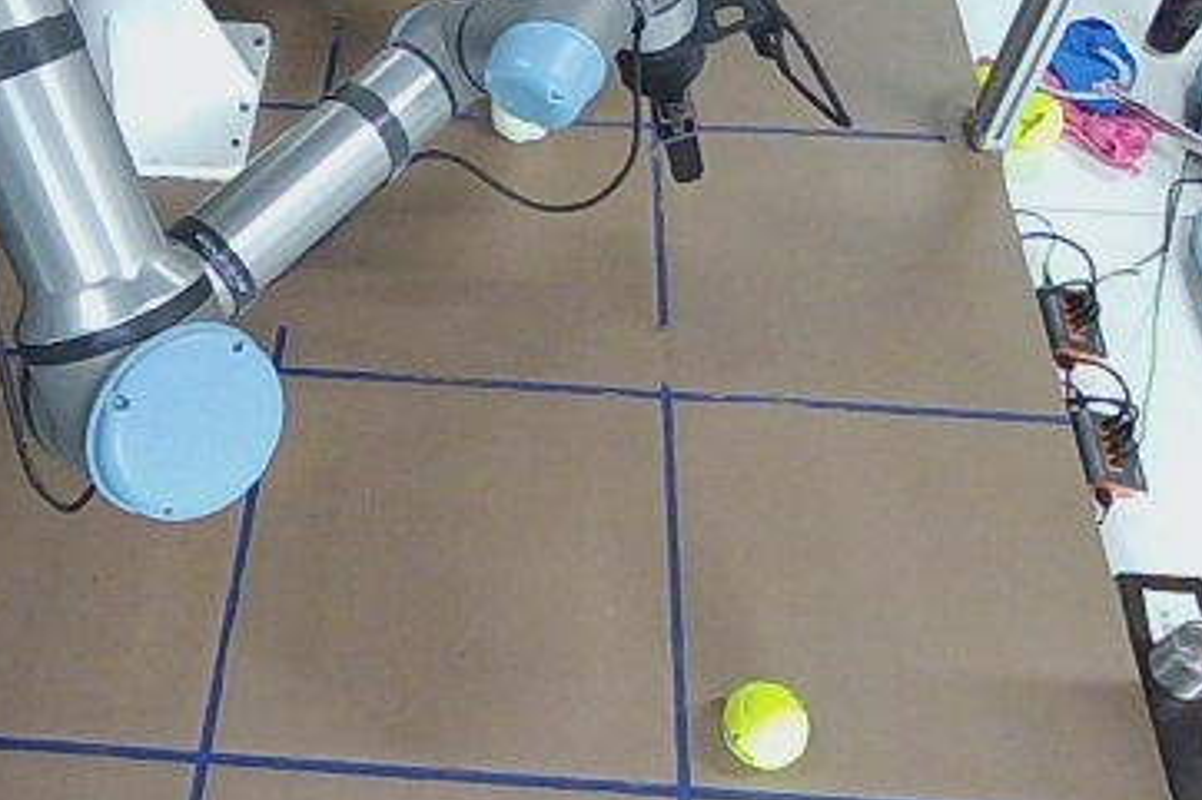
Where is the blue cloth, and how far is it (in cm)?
(1094, 54), 167.7 cm
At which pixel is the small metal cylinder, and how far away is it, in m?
(1190, 662), 1.077 m
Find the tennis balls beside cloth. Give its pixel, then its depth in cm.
(1037, 124), 155.1 cm
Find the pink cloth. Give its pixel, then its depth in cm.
(1123, 141), 157.2 cm
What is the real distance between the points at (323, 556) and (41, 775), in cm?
30.2
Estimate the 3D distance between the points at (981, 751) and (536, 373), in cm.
53.0
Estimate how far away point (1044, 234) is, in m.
1.491
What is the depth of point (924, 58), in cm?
153.9
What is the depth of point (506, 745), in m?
1.028
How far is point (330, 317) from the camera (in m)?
1.298
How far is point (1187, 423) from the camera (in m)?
1.341
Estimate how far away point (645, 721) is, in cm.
103.9
